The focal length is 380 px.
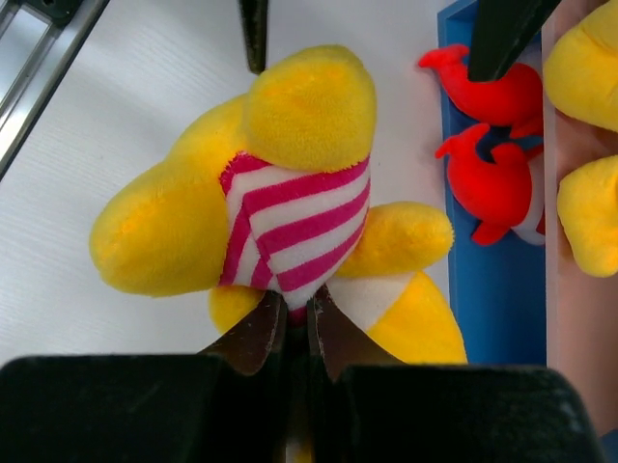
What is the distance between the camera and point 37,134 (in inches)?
11.83

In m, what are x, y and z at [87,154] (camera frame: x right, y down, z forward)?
(-0.187, -0.067, 0.316)

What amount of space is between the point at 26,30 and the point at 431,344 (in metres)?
0.367

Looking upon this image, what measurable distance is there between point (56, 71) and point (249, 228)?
0.978 ft

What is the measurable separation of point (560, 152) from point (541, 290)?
0.280m

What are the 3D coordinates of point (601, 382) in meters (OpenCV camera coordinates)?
(0.315, 0.159, 0.403)

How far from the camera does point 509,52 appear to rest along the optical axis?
0.342ft

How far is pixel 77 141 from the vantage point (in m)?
0.312

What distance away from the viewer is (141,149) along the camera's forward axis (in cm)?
33.3

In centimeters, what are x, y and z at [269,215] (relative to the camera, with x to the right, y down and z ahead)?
(-1.1, -0.6, 10.9)

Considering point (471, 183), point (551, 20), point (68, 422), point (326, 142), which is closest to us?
point (68, 422)

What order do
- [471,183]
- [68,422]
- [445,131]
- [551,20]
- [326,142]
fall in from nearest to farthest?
[68,422] < [326,142] < [551,20] < [471,183] < [445,131]

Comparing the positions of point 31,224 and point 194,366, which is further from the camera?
point 31,224

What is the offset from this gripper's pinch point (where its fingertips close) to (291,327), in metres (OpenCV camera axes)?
(-0.001, 0.003, -0.055)

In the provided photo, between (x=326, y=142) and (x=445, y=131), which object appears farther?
(x=445, y=131)

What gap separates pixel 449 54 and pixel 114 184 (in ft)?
1.256

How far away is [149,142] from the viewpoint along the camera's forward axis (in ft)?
1.100

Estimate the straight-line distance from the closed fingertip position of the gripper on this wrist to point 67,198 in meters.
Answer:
0.261

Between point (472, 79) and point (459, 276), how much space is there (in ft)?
1.330

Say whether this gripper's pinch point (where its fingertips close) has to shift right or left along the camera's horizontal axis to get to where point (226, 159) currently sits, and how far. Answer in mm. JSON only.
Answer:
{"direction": "left", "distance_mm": 21}

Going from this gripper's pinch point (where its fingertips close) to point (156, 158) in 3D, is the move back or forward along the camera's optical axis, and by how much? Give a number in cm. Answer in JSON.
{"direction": "forward", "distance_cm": 19.0}

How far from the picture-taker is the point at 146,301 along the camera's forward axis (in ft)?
1.123

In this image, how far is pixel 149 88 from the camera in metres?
0.332

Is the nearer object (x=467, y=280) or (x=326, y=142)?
(x=326, y=142)

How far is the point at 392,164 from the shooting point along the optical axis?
0.444 m

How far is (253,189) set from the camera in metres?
0.110

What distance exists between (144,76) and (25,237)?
0.548 ft
